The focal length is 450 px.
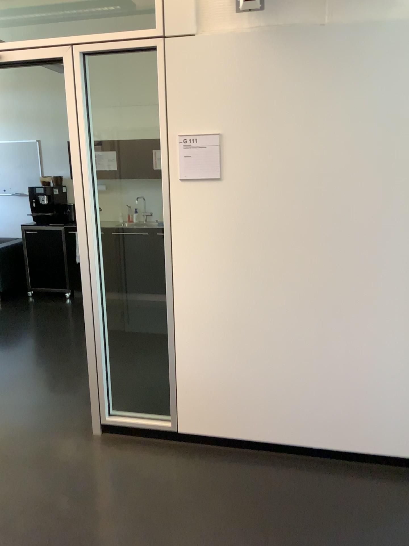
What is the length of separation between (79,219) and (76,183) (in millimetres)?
194

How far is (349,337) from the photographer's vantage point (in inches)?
90.0

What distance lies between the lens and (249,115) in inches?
84.9

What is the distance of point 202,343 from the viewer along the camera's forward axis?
2.47 metres

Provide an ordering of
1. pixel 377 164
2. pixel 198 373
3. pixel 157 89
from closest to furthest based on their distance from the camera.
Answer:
pixel 377 164 → pixel 157 89 → pixel 198 373

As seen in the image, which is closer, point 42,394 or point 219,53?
point 219,53

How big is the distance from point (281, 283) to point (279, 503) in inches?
40.7

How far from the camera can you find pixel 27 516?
2.07 metres

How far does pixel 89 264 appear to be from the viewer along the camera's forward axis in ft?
8.18

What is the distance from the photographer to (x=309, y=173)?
2156 mm

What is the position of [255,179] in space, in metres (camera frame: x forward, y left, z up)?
(2.21, -0.25, 0.43)

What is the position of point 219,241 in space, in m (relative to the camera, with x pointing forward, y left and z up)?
(2.33, -0.08, 0.13)

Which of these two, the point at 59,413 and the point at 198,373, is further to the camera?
the point at 59,413

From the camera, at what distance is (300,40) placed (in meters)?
2.04

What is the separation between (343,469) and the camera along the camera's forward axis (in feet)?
7.71

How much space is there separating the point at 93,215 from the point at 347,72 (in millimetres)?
1423

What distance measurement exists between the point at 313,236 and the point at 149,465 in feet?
4.80

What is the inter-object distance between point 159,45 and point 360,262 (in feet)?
4.64

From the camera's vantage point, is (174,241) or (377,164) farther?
(174,241)

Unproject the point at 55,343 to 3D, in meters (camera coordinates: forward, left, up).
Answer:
(4.11, 1.34, -0.69)

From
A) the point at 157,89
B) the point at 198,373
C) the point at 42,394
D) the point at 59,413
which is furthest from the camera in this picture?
the point at 42,394

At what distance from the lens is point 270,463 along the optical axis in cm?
242

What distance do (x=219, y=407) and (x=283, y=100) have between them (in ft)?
5.36
